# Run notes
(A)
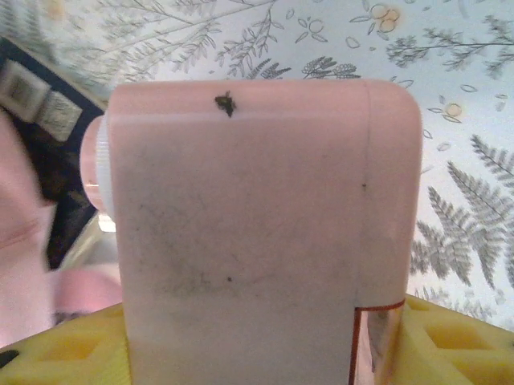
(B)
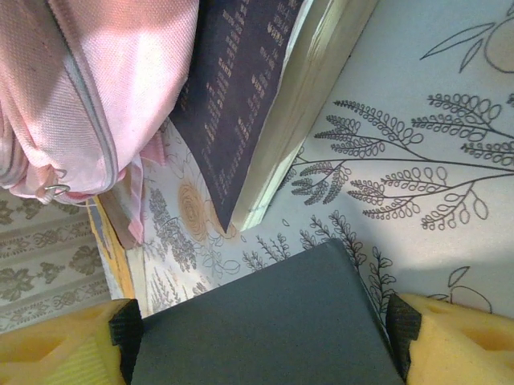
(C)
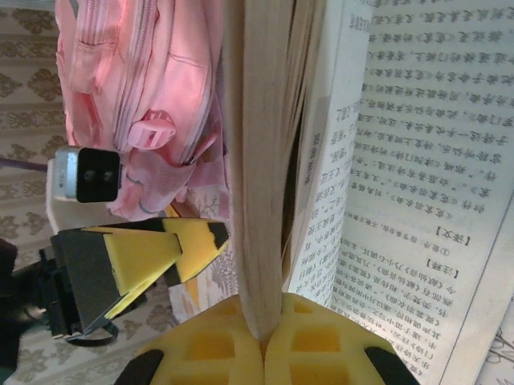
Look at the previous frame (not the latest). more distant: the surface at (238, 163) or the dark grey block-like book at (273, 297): The surface at (238, 163)
